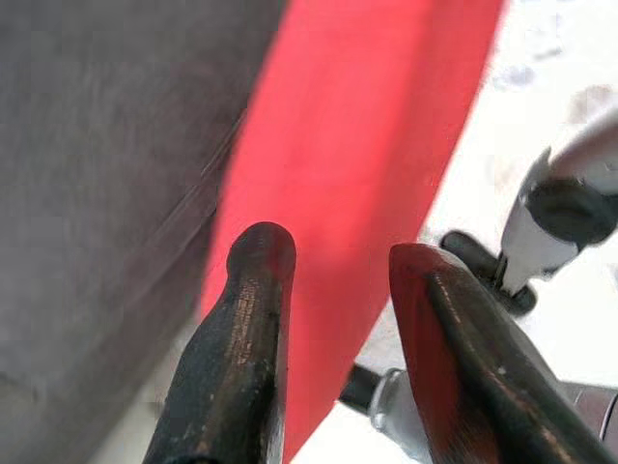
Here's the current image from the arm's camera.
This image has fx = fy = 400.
Input: Is the camera more than 11 centimeters away from point (245, 323)? True or false?
Output: False
Input: depth of point (266, 244)
Answer in centimetres.
Output: 8.7 centimeters
Input: Depth ordering question: point (87, 55) in front of point (200, 351) relative to the camera? True or false?
Output: False
